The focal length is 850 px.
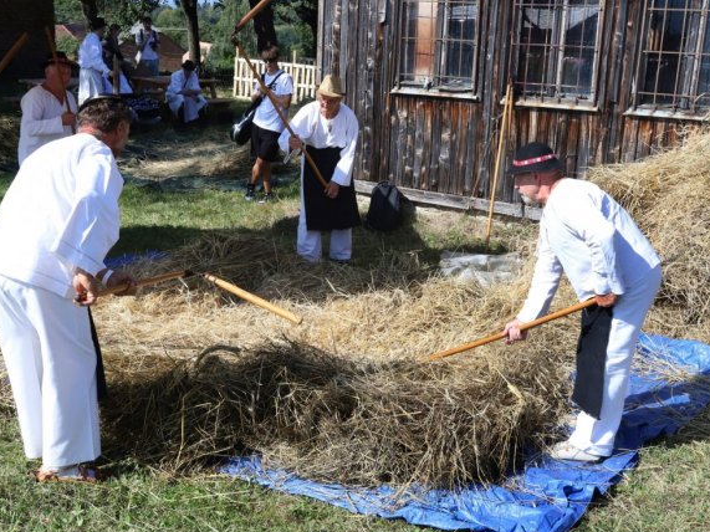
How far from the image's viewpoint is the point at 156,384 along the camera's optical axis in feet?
13.6

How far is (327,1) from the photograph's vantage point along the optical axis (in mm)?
8765

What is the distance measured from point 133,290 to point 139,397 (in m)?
0.66

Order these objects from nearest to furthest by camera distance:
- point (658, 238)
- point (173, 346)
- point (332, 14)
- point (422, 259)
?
1. point (173, 346)
2. point (658, 238)
3. point (422, 259)
4. point (332, 14)

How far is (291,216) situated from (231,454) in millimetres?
4668

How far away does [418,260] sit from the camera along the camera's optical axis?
23.3 ft

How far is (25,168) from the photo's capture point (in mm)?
3525

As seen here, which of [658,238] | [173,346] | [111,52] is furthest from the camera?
[111,52]

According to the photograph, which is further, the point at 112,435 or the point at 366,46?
the point at 366,46

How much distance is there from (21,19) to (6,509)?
58.2 ft

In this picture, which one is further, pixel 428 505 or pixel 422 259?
pixel 422 259

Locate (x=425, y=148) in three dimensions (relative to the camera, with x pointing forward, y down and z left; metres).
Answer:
(8.49, -1.18, -0.71)

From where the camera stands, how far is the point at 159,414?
4040mm

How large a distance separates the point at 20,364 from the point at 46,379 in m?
0.14

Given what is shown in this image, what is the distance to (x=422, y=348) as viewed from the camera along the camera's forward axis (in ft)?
17.2

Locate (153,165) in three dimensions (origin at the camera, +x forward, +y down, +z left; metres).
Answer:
(11.53, -1.37, 2.76)

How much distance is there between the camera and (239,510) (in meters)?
3.63

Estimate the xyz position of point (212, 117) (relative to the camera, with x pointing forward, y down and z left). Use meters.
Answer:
(14.91, -2.63, 2.53)

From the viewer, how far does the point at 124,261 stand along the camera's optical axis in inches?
272

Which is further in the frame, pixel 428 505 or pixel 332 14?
pixel 332 14

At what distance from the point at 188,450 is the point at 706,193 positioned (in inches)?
154

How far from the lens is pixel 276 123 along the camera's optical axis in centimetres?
922

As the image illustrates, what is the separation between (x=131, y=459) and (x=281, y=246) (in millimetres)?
3429
